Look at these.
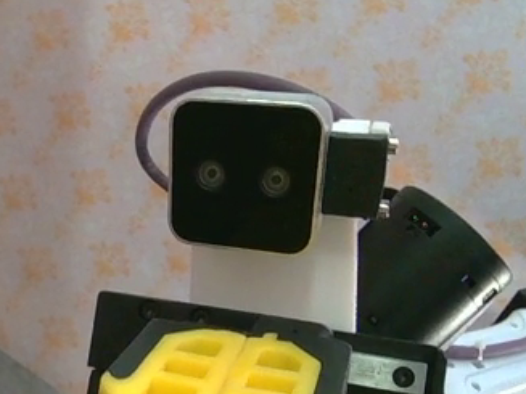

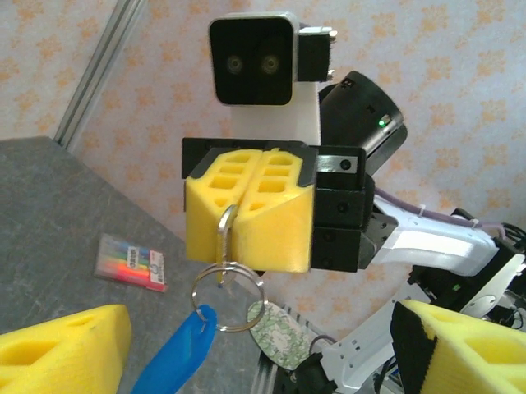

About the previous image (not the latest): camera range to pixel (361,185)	0.181 m
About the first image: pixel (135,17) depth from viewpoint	0.731 m
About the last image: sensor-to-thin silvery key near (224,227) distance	0.098 m
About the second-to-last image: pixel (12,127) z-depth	0.749 m
